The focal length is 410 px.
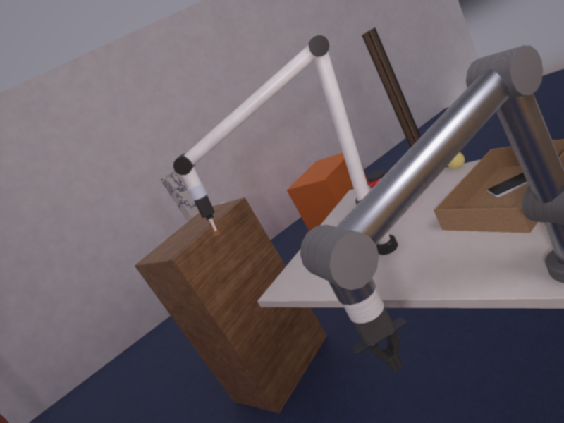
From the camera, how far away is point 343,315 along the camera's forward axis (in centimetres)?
276.4

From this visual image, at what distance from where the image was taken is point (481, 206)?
1.278 meters

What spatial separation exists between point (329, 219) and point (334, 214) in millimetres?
39

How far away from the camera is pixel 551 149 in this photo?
76.2 centimetres

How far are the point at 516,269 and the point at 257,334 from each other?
1546 millimetres

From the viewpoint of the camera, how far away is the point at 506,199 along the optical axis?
1247 mm

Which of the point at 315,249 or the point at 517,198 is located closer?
the point at 315,249

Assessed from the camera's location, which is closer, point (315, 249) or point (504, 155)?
point (315, 249)

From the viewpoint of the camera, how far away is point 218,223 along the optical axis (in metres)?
2.181

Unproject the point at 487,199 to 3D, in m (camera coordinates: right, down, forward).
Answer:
(0.646, -0.037, 1.297)

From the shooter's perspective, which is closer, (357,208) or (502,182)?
(357,208)

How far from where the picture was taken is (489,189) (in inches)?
52.23

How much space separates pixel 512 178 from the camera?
132.0 centimetres

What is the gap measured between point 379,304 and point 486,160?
999 mm

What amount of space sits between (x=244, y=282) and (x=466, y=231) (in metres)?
1.315

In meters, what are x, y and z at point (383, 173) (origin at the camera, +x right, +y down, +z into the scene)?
(0.374, -0.142, 1.526)

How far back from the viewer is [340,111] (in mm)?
1175
